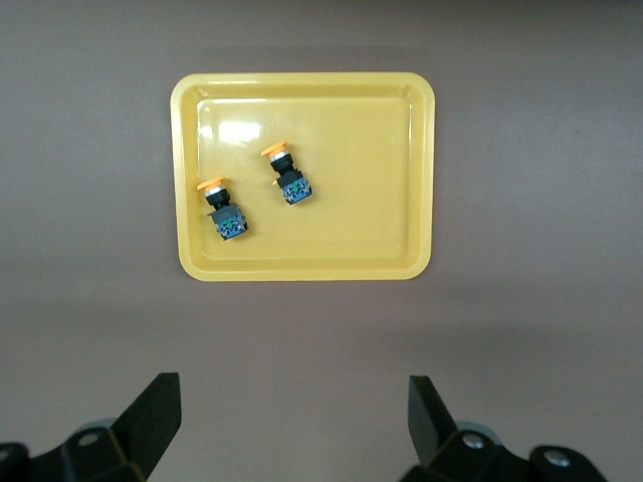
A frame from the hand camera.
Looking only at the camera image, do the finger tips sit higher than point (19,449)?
yes

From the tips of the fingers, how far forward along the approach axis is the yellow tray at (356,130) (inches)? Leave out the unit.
14.8

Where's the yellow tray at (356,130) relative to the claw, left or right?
right

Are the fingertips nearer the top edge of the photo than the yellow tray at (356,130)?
no

